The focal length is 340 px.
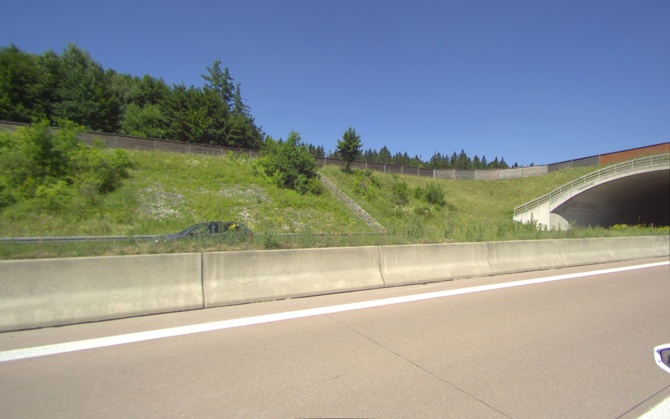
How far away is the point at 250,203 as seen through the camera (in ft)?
111

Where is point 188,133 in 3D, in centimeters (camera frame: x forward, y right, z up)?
(5372, -2325, 1181)

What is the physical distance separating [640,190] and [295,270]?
75699 mm

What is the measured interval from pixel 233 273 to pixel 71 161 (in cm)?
3240

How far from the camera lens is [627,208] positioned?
6319 centimetres

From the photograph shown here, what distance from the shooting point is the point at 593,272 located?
9.19m

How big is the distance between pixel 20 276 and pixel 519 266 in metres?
10.4

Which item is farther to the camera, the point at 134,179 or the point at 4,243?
the point at 134,179

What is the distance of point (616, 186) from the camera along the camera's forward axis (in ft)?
179

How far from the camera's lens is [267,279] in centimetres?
599

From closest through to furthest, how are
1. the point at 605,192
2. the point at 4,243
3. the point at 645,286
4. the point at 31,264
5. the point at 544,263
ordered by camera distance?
the point at 31,264 < the point at 4,243 < the point at 645,286 < the point at 544,263 < the point at 605,192

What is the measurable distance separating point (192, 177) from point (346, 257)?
3232cm

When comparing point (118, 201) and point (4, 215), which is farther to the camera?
point (118, 201)

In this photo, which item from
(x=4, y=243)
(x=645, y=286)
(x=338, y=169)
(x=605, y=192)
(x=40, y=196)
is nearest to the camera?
(x=4, y=243)

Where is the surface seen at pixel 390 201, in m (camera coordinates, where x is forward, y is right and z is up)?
(41.61, 6.39, 1.16)

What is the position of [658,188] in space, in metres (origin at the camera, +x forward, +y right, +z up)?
(61.09, 57.10, 4.12)

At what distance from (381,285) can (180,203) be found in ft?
91.3

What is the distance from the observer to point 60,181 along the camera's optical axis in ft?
85.7

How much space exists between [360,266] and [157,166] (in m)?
35.4

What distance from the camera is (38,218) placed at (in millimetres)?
22359

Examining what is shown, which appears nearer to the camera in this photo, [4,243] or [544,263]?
[4,243]

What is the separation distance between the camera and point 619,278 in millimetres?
8366

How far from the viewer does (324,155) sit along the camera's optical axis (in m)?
54.9
